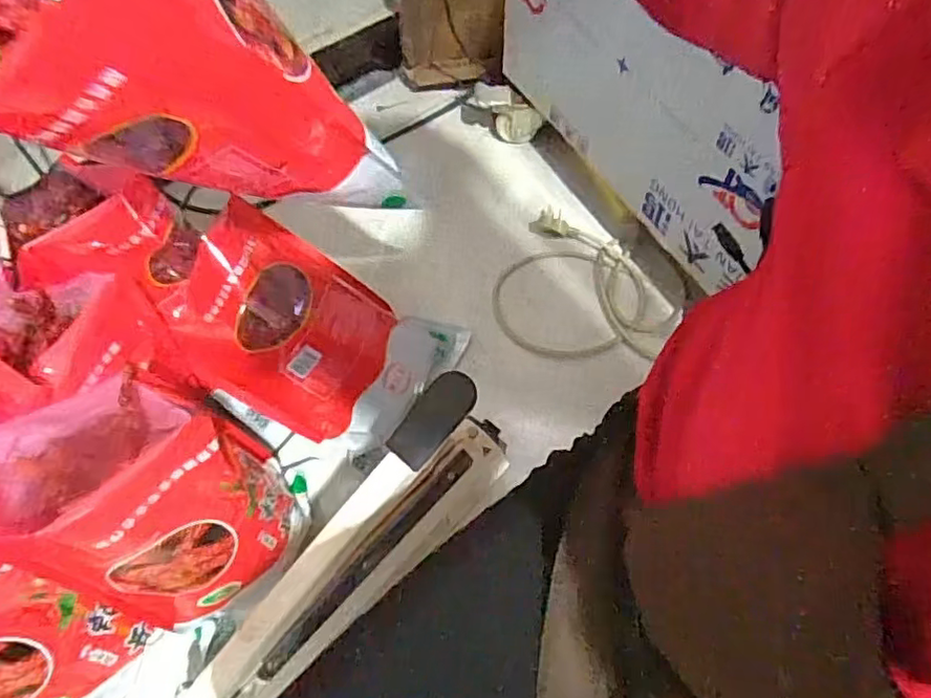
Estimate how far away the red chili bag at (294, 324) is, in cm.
70.1
